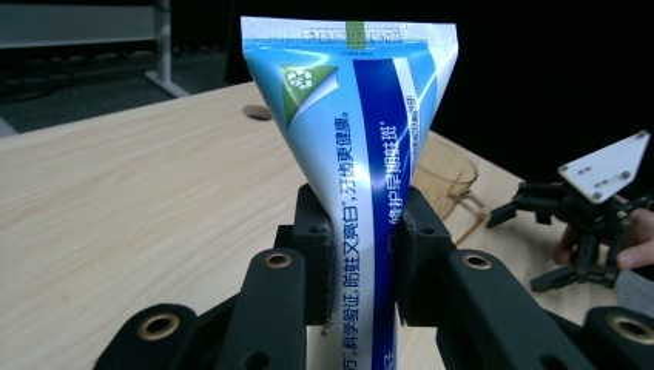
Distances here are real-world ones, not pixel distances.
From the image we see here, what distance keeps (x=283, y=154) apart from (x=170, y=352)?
38.8 cm

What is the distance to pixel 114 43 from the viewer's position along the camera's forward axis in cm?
189.7

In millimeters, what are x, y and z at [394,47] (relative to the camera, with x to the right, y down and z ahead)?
(19, -37, 90)

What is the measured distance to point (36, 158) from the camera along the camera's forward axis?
31.4 centimetres

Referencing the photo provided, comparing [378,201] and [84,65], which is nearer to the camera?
[378,201]

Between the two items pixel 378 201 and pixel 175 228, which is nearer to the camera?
pixel 378 201

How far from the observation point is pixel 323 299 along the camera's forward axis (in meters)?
0.081

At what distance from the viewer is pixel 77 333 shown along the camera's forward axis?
0.211 metres

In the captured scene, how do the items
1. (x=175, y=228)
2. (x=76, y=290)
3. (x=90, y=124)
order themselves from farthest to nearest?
(x=90, y=124) → (x=175, y=228) → (x=76, y=290)

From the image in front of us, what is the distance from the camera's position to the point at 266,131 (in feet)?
1.522

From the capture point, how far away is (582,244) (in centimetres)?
35.1

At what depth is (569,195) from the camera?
0.370 meters

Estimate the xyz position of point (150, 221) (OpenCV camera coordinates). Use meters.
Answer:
(-0.155, 0.033, 0.294)

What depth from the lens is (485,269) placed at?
68 mm

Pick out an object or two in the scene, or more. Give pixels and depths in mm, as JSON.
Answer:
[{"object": "tube", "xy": [363, 139], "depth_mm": 84}]

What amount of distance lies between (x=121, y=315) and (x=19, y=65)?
2.024m

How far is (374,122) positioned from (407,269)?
37mm

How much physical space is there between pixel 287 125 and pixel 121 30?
189.9 cm
